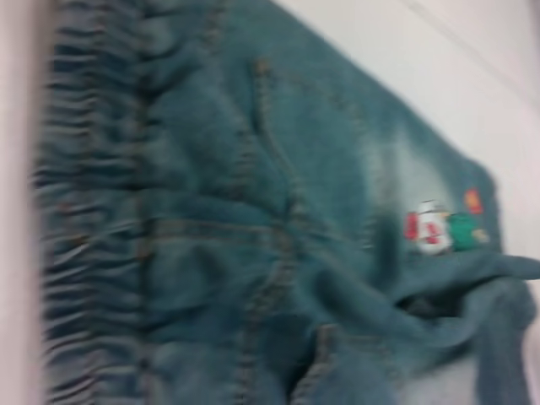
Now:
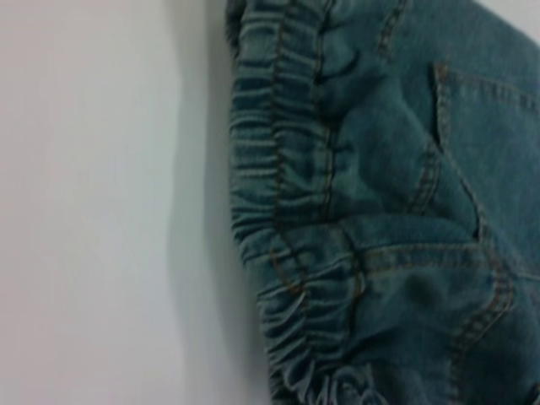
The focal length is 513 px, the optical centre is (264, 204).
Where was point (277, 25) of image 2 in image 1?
[98, 3]
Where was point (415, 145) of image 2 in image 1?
[229, 124]
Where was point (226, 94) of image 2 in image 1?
[43, 60]
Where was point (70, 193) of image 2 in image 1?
out of view
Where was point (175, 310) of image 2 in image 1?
out of view
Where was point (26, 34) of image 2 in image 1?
out of view
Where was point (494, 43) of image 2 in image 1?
[310, 48]
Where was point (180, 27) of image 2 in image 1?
out of view
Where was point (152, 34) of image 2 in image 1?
out of view
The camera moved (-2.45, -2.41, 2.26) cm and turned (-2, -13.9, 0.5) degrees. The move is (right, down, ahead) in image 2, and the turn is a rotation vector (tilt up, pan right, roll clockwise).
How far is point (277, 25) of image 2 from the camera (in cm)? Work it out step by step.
Match in image 1: (98, 3)
Lens distortion: small
With the camera's turn undone = (98, 3) rotated by (2, 13.9, -0.5) degrees = (225, -7)
Parallax in x = 225 - 277 = -52 px
Pixels from centre = 225 - 264 = -39 px
Depth = (focal length * move right - pixels from centre * move ahead) / parallax = (513 * (-2.45) - (-39) * 2.26) / (-52) = (-1256.85 - (-88.14)) / (-52) = -1168.71 / (-52) = 22.5 cm
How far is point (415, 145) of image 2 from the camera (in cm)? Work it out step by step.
Match in image 1: (229, 124)
Lens distortion: small
With the camera's turn undone = (229, 124) rotated by (2, 13.9, -0.5) degrees = (354, 104)
Parallax in x = 354 - 415 = -61 px
Pixels from centre = 354 - 264 = 90 px
Depth = (focal length * move right - pixels from centre * move ahead) / parallax = (513 * (-2.45) - 90 * 2.26) / (-61) = (-1256.85 - 203.4) / (-61) = -1460.25 / (-61) = 23.9 cm
